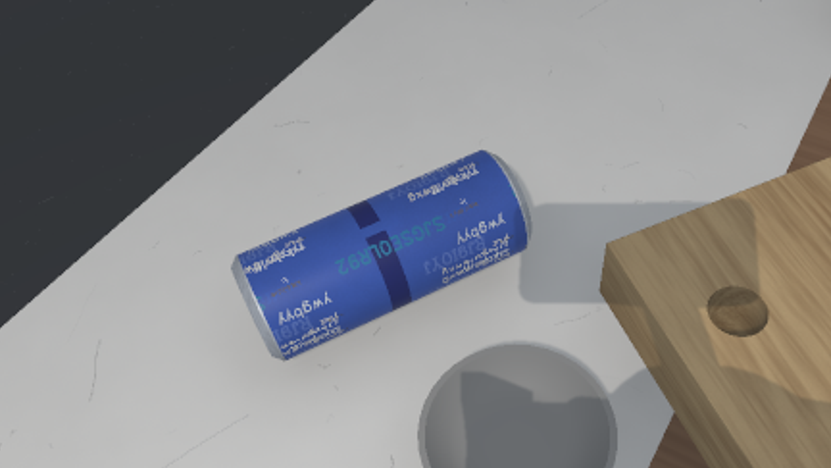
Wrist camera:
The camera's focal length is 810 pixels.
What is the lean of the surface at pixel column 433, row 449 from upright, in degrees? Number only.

41

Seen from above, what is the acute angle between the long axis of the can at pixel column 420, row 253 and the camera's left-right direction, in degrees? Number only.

25

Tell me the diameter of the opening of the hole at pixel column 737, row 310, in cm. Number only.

2.5

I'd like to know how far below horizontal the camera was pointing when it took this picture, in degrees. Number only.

52

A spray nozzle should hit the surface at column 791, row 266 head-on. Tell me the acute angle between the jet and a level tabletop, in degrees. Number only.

90

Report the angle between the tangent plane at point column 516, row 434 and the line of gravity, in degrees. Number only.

90

